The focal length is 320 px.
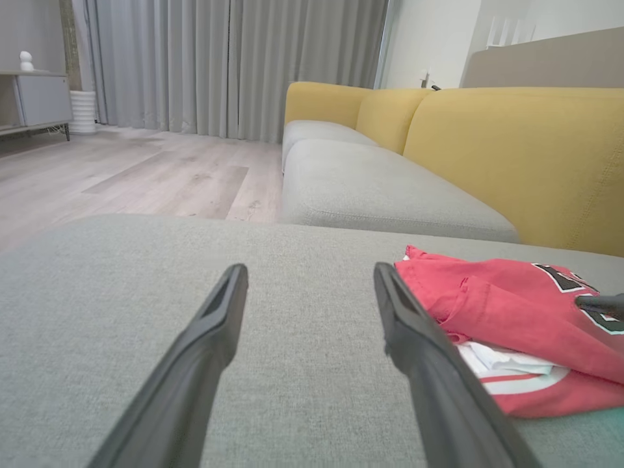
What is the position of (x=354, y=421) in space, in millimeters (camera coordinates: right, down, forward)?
(27, 118, 193)

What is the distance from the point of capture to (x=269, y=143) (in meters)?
3.564

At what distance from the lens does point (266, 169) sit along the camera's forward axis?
2.407m

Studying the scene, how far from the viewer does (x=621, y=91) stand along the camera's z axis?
0.674m

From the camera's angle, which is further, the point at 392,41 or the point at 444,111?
the point at 392,41

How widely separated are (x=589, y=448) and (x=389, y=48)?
11.708ft

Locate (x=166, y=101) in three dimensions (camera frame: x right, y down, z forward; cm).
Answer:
(-157.0, -143.3, 342.3)

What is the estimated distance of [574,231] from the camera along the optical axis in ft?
2.300

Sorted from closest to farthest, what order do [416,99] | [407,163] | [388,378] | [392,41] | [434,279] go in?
[388,378] → [434,279] → [407,163] → [416,99] → [392,41]

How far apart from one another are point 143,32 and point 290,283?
12.744 feet

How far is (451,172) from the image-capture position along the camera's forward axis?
1196mm

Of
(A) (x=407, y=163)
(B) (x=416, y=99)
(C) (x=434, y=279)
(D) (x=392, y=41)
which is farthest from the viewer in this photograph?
(D) (x=392, y=41)

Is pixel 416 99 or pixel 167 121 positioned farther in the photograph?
pixel 167 121

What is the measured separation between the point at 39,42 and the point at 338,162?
116.69 inches

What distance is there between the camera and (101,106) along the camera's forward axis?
337.5cm

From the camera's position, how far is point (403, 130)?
1.737m

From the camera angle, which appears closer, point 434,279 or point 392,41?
point 434,279

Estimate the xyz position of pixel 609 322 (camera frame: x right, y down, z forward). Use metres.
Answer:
(0.252, 0.075, 0.257)

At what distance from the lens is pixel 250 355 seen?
22.7cm

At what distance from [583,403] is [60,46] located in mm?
3855

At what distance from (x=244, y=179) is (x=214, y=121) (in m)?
1.809

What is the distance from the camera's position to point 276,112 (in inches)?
140.79

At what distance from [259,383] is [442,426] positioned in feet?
0.559
